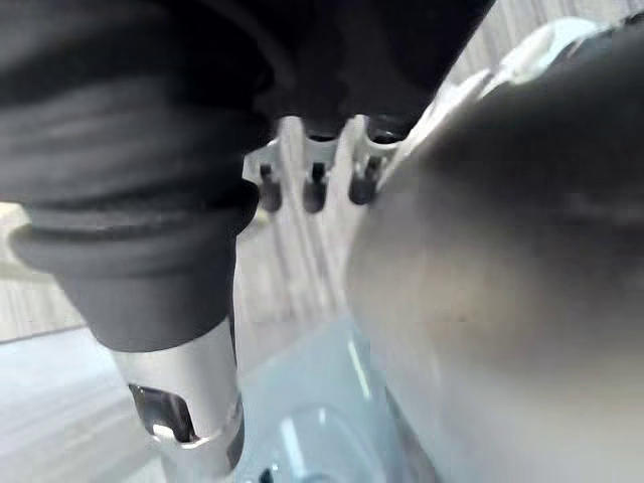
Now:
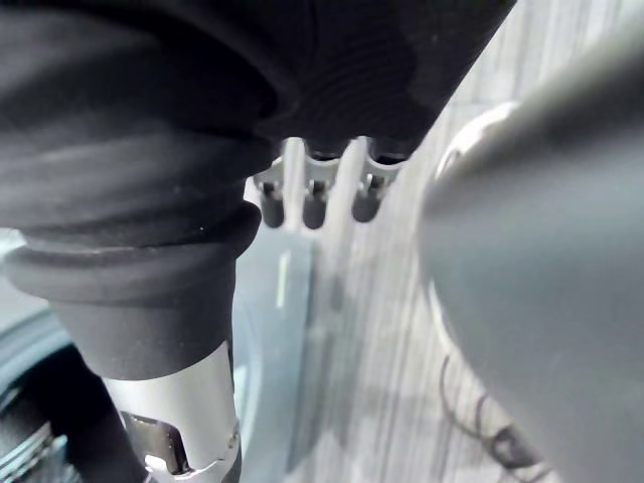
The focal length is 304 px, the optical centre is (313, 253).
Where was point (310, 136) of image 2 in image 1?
on the gripper
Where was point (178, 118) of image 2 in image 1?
on the gripper
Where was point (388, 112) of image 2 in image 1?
on the gripper
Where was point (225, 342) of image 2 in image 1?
on the gripper
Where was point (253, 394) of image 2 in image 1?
out of view
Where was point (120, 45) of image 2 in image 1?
on the gripper
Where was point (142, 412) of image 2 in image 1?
on the gripper
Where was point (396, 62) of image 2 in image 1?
on the gripper
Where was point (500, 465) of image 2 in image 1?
out of view
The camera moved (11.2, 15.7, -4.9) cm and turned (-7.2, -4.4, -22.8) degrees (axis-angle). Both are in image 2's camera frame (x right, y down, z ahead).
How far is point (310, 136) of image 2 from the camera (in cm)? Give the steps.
In image 1: it moves with the camera, so can't triangulate
Estimated depth ≈ 7.0 cm
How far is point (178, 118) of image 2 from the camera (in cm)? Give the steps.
In image 1: it moves with the camera, so can't triangulate
Estimated depth ≈ 4.2 cm
